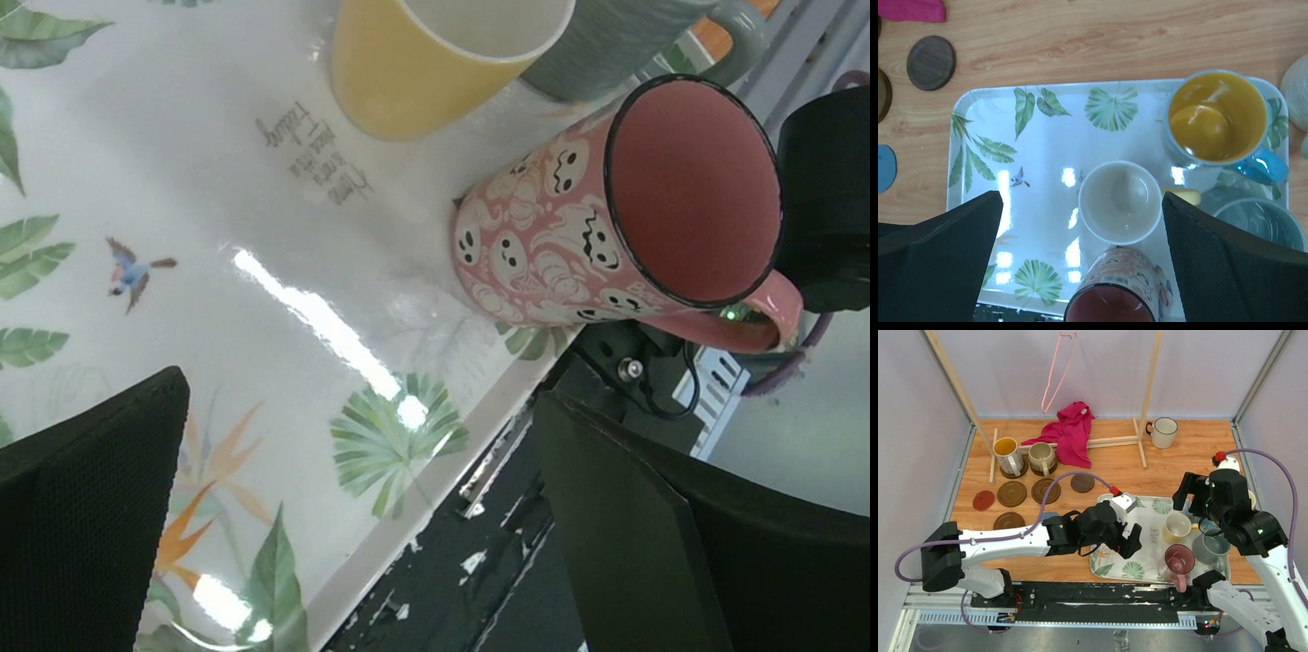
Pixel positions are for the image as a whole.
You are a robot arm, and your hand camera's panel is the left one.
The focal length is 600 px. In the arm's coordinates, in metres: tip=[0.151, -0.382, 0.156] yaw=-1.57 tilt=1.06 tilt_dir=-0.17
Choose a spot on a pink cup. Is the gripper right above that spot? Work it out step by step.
Pink cup: at (598, 223)
Spot straight below the gripper: (277, 409)
Gap right in the picture ≈ 0.091 m
Gap up in the picture ≈ 0.064 m
Picture right, in the arm's axes = (cos(yaw), sin(yaw)) = (cos(-1.57), sin(-1.57)) = (0.001, -1.000)
Picture up, in the arm's axes = (-sin(yaw), cos(yaw)) = (1.000, 0.001)
Move = gap right × picture right + gap up × picture up = 0.091 × (0.001, -1.000) + 0.064 × (1.000, 0.001) = (0.064, -0.091) m
Goal = tip + move = (0.151, -0.382) + (0.064, -0.091) = (0.215, -0.473) m
Distance to move = √(0.064² + (-0.091)²) = 0.111 m
Lined up (within 0.02 m)? 0.111 ≥ 0.02, so no
